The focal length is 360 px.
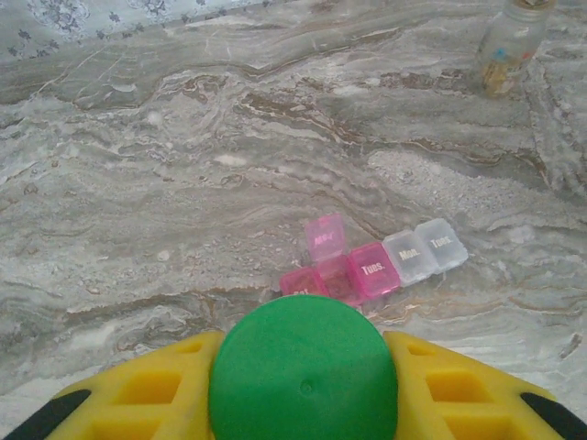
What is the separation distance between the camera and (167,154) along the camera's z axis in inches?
14.51

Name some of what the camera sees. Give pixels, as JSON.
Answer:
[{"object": "pink-and-clear strip pill case", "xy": [381, 264]}, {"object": "small clear vial", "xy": [509, 47]}]

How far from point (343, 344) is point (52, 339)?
0.966 feet

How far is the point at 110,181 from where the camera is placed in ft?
1.166

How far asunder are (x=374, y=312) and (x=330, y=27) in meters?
0.373

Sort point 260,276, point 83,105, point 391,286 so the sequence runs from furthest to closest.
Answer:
point 83,105 > point 260,276 > point 391,286

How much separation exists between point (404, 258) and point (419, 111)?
7.40 inches

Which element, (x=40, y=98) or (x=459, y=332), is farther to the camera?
(x=40, y=98)

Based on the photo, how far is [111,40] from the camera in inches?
18.63

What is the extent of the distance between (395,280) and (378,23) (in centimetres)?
36.0

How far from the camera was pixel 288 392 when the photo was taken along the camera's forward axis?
70 mm

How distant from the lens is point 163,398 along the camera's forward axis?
0.224ft

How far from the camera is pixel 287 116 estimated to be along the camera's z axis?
38.7cm

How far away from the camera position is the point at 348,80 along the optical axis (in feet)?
1.349

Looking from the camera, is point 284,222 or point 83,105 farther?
point 83,105

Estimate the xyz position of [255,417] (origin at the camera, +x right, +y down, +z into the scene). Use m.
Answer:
(-0.008, 0.038, 0.069)

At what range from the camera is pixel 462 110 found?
380mm

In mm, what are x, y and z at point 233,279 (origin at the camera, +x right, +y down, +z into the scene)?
(-53, 48, 298)
